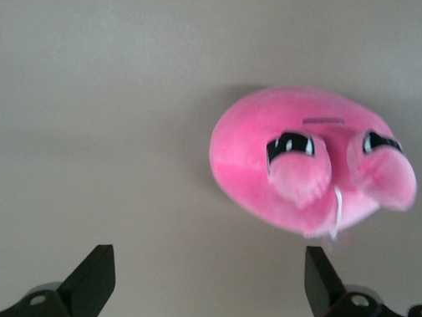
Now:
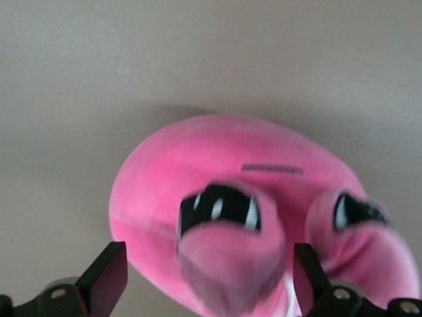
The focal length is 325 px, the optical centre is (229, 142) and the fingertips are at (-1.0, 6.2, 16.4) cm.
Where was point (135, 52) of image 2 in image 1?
[213, 45]
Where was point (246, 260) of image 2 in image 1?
[307, 171]
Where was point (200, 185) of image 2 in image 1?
[276, 134]
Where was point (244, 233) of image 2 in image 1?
[305, 156]
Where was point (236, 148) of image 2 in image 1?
[297, 108]
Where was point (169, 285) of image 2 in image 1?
[256, 202]
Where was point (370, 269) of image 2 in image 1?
[384, 173]
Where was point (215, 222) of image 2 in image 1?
[288, 152]
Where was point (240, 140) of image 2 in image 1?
[299, 103]
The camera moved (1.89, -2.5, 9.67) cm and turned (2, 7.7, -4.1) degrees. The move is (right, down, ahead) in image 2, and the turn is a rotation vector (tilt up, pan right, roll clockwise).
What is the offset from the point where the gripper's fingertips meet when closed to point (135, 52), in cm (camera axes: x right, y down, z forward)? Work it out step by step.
Match in image 1: (213, 45)
Lens distortion: small
Without the rotation = (213, 45) rotated by (-2, -7.7, 4.1) degrees = (176, 53)
Shift in x = 176 − 135 = 41 px
Pixels from centre = 176 − 229 = -53 px
Depth = (focal length × move right − pixels from centre × move ahead) ÷ shift = (325 × 1.89 − (-53) × 9.67) ÷ 41 = (614.25 − (-512.51)) ÷ 41 = 1126.76 ÷ 41 = 27.5 cm
Right of the camera = (x − centre x) × depth ÷ focal length = (135 − 229) × 27.5 ÷ 325 = -8.0 cm
Down from the camera = (y − centre y) × depth ÷ focal length = (52 − 142) × 27.5 ÷ 325 = -7.6 cm
Offset = (right, down, depth) − fingertips = (-8.0, -7.6, 27.5) − (-1.0, 6.2, 16.4) = (-7.0, -13.8, 11.1) cm
Between the fingers? no
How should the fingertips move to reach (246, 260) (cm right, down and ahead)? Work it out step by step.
Match in image 1: (307, 171)
Lens distortion: small
Without the rotation = (307, 171) rotated by (-2, -7.7, 4.1) degrees = (260, 186)
Shift in y = 186 − 260 = -74 px
Pixels from centre = 186 − 142 = 44 px
Depth = (focal length × move down − pixels from centre × move ahead) ÷ shift = (325 × (-2.5) − 44 × 9.67) ÷ (-74) = (-812.5 − 425.48) ÷ (-74) = -1237.98 ÷ (-74) = 16.7 cm
Right of the camera = (x − centre x) × depth ÷ focal length = (246 − 229) × 16.7 ÷ 325 = 0.9 cm
Down from the camera = (y − centre y) × depth ÷ focal length = (260 − 142) × 16.7 ÷ 325 = 6.1 cm
Offset = (right, down, depth) − fingertips = (0.9, 6.1, 16.7) − (-1.0, 6.2, 16.4) = (1.9, -0.1, 0.3) cm
Between the fingers? yes
